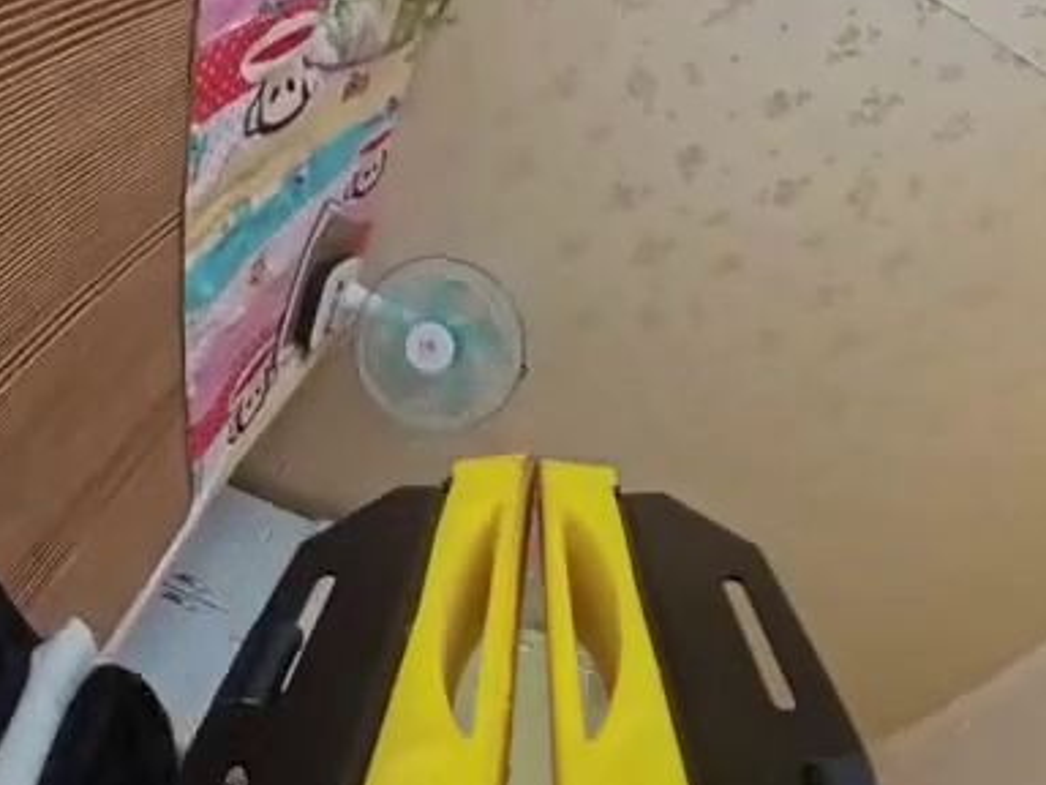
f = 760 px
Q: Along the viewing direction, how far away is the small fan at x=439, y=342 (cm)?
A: ~137.6 cm
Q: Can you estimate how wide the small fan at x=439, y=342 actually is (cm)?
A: ~31.3 cm
